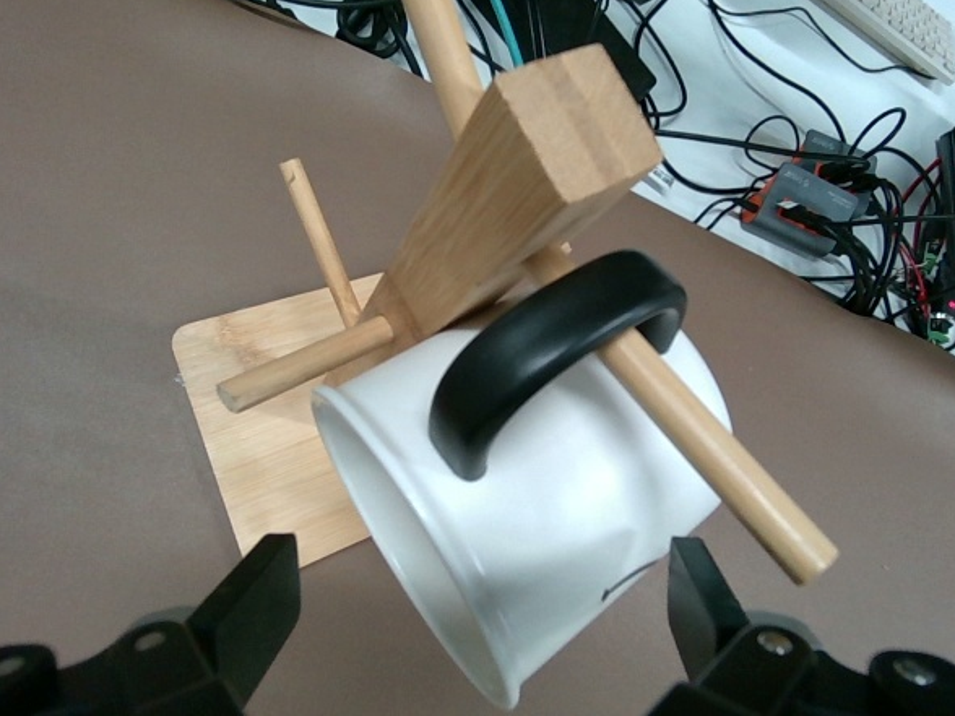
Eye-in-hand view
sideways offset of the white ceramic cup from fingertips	Right 0.7 cm.
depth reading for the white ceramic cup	13.2 cm.
